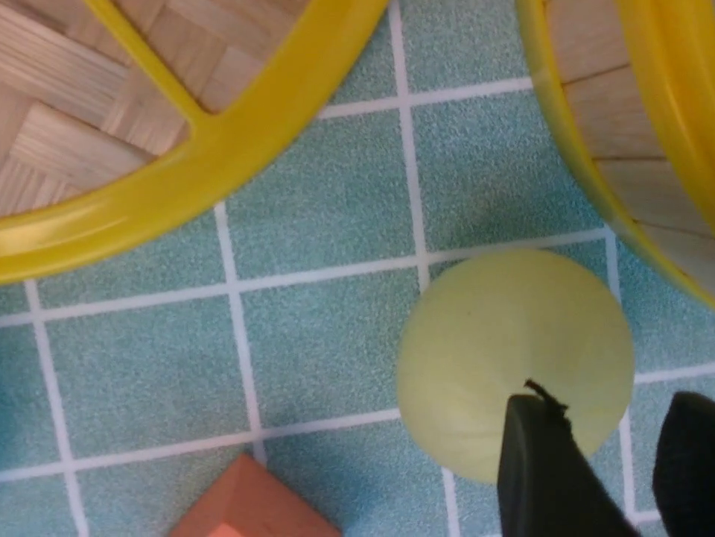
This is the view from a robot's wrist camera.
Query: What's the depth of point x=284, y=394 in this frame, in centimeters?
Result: 17.4 cm
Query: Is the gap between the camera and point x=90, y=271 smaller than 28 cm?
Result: Yes
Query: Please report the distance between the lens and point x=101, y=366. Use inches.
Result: 6.7 in
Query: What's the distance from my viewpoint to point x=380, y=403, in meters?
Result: 0.176 m
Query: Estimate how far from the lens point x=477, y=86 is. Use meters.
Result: 0.167 m
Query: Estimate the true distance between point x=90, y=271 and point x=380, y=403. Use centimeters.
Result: 8.1 cm
